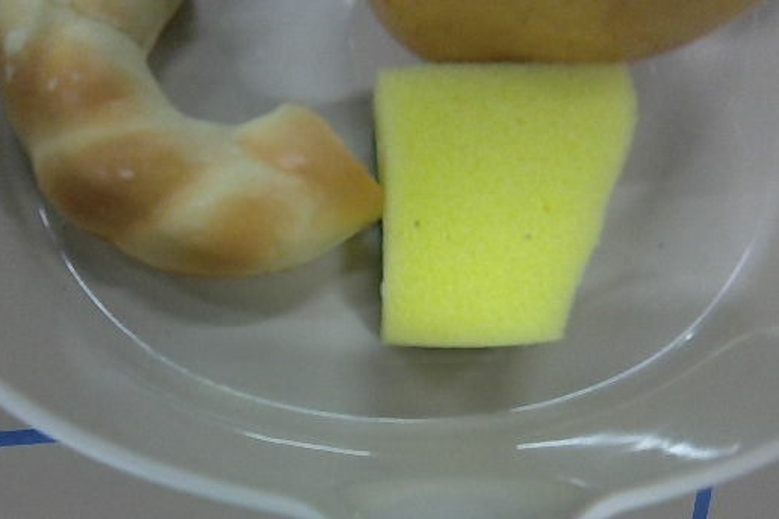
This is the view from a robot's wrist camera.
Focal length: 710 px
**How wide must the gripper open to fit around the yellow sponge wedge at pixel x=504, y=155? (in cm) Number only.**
5.0

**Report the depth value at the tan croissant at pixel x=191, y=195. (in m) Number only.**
0.148

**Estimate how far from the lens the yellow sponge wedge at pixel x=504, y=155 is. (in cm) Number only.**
15.5

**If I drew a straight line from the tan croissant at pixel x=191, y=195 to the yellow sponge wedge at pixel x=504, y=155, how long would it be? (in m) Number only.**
0.068

